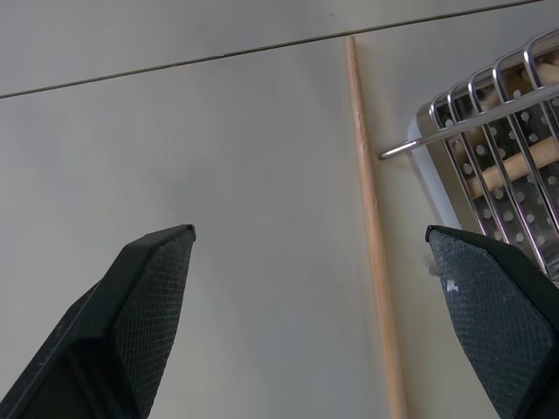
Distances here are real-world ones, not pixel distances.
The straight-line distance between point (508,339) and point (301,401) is 9.9 cm.
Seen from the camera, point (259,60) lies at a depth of 15.4 cm.
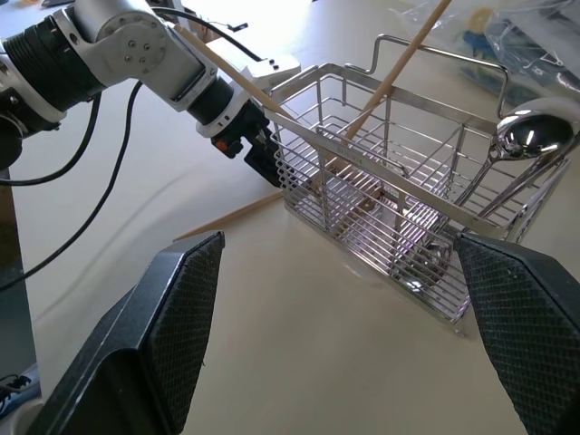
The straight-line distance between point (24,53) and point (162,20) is 10.0 cm.
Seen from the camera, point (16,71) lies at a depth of 25.1 cm.
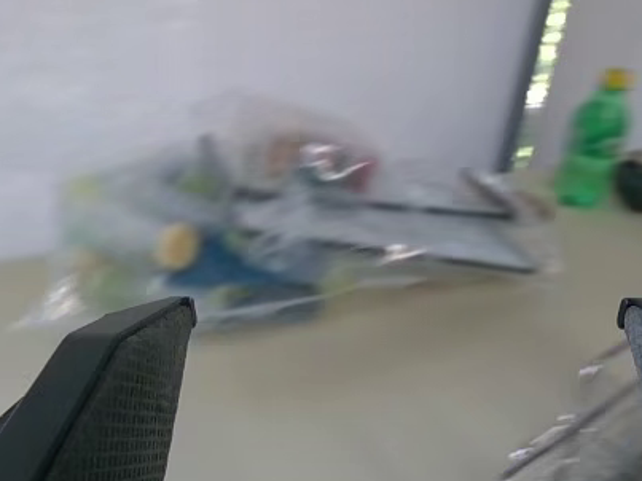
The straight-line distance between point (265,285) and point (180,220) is 8.8 cm.
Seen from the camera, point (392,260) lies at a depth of 53.1 cm.
